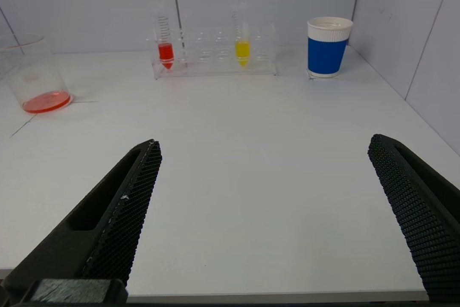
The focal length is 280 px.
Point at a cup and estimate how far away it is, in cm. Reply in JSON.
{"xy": [329, 29], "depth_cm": 45.5}
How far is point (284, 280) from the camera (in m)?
0.218
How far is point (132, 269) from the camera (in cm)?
22.8
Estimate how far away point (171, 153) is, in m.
0.353
